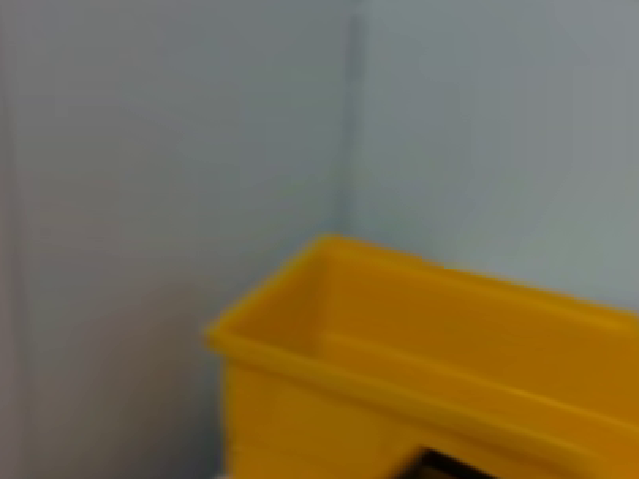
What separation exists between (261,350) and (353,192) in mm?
369

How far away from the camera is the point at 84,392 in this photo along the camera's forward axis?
55.0 cm

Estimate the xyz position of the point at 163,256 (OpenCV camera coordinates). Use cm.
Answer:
(-9.9, 1.1, 60.8)

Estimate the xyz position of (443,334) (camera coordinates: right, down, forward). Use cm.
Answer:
(7.0, 5.3, 54.1)

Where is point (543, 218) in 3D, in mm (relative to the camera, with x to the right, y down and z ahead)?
(175, -16, 756)

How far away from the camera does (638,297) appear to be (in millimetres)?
754

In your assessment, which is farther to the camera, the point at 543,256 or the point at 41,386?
the point at 543,256

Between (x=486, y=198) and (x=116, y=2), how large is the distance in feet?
1.19

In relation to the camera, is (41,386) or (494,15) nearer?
(41,386)

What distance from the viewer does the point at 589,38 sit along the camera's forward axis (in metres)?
0.70

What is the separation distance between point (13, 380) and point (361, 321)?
0.19 m

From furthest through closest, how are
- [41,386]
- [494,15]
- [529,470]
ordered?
[494,15], [41,386], [529,470]

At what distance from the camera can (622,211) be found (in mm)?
735

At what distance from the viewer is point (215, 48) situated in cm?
61.4

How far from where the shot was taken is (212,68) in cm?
62.3

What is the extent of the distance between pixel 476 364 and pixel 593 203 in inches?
9.93

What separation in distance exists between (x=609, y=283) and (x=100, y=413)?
0.41 meters

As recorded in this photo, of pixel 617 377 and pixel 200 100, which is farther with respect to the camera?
pixel 200 100

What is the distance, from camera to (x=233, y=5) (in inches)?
24.46

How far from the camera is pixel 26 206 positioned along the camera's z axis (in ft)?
1.54

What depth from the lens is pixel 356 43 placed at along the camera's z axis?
2.464 feet

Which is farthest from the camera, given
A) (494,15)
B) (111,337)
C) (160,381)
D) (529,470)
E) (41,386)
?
(494,15)

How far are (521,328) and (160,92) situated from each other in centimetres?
24.8
